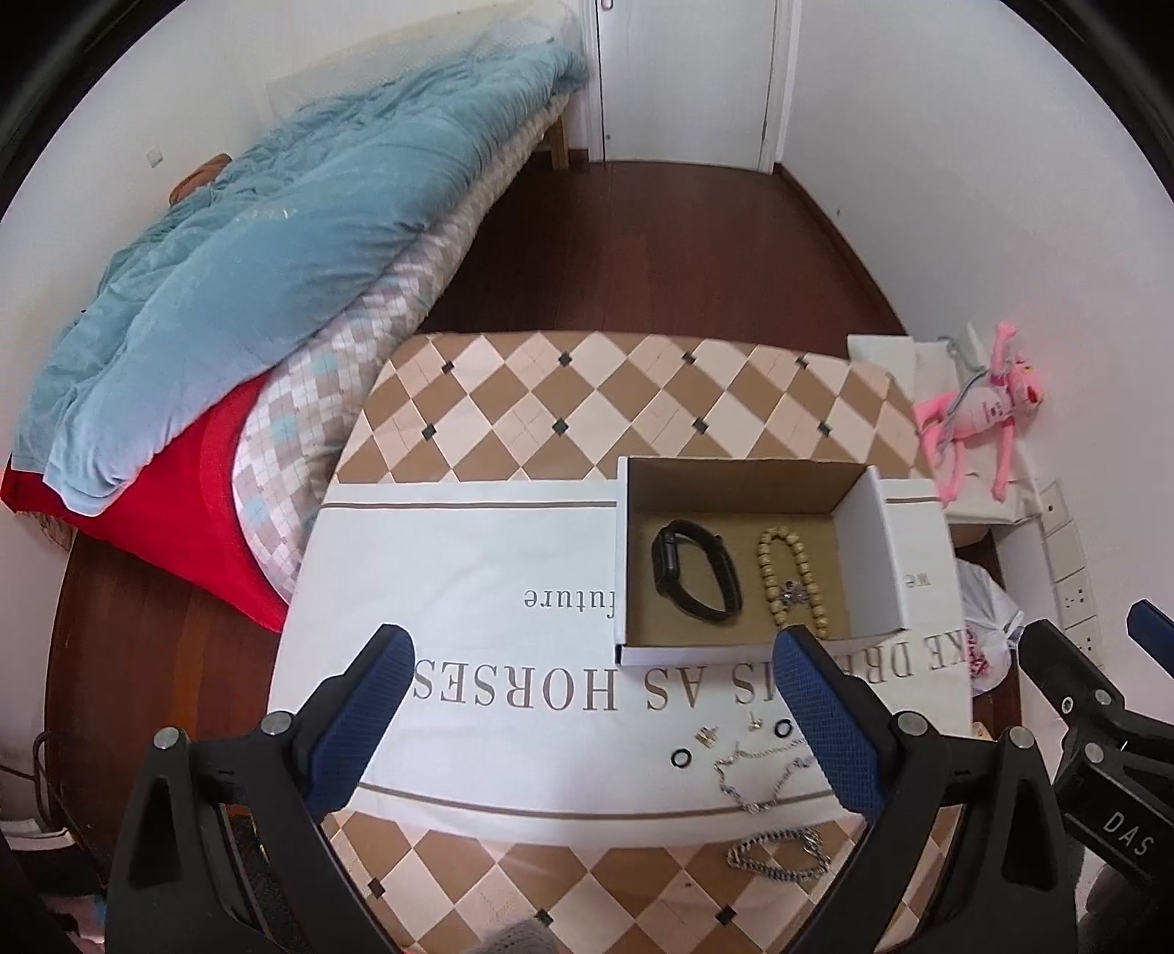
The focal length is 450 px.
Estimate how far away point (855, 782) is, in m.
0.061
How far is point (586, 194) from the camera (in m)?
1.563
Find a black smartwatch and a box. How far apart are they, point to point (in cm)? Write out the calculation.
Black smartwatch: pixel (666, 561), depth ≈ 28.5 cm
Box: pixel (833, 501), depth ≈ 31.1 cm
Gap across the image ≈ 14.4 cm
Depth gap = 31.1 − 28.5 = 2.6 cm
Total distance = √(gap across the image² + depth gap²) = √(14.4² + 2.6²) = 14.6 cm
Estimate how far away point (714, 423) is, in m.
0.379
